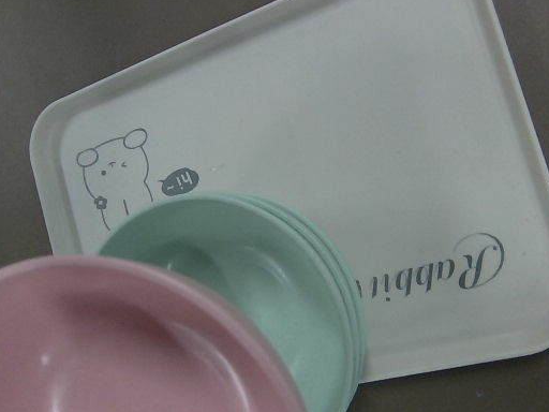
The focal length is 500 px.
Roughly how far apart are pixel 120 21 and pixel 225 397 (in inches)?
10.12

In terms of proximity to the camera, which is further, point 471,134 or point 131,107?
point 131,107

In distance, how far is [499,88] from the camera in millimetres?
258

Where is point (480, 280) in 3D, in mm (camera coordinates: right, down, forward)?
(109, 39, 263)

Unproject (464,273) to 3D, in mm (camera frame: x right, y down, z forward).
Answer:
(102, 36, 266)

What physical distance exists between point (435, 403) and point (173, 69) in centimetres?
25.4

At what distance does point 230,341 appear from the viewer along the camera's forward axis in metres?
0.198

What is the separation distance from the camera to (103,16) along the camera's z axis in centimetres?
33.8

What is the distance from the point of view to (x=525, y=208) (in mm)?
255

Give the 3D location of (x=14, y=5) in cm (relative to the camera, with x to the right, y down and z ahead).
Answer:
(-19.3, -14.8, 36.4)

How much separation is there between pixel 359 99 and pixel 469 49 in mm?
62

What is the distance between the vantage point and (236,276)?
0.966 ft

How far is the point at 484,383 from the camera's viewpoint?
265 millimetres

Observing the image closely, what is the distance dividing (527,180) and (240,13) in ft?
0.625

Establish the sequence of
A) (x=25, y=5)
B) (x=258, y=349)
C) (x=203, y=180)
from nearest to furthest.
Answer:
(x=258, y=349) → (x=203, y=180) → (x=25, y=5)

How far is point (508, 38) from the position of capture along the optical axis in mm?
256

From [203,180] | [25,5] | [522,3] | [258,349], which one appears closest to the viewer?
[258,349]

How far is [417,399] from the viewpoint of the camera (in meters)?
0.277

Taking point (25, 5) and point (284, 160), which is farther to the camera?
point (25, 5)

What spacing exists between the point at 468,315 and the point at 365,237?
6.8 centimetres

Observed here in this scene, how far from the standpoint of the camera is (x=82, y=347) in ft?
0.680

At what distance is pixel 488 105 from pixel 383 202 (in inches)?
2.92

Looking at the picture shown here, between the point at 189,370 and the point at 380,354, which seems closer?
the point at 189,370
